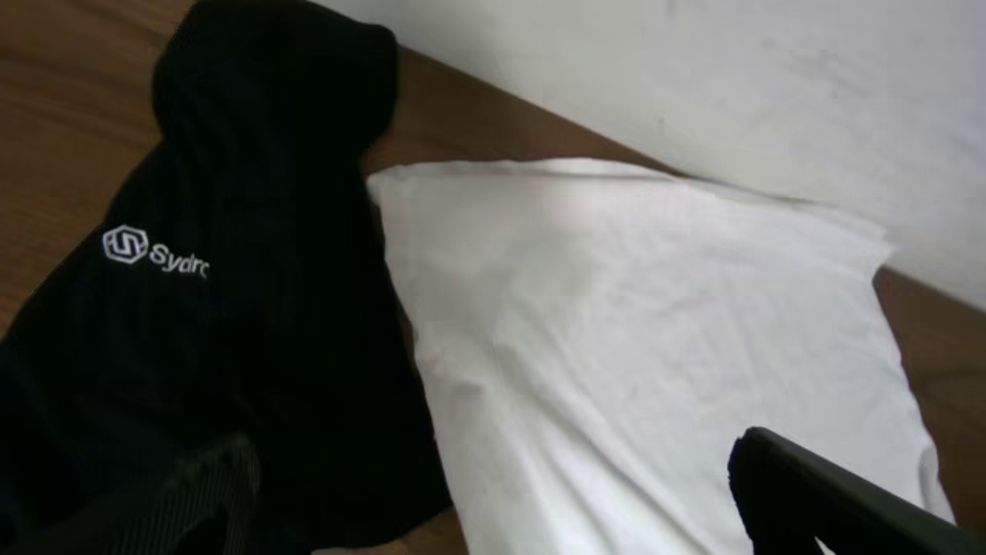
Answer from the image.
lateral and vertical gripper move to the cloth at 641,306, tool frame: 11.7 centimetres to the right and 12.5 centimetres down
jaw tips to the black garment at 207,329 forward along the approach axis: 17.3 centimetres
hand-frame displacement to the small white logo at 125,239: 21.7 centimetres to the left, 3.5 centimetres down and 19.9 centimetres forward
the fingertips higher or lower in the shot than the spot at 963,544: higher
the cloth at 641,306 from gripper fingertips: 32.9 centimetres
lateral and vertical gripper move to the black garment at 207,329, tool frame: 16.7 centimetres to the left and 8.0 centimetres down
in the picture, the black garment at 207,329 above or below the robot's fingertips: above
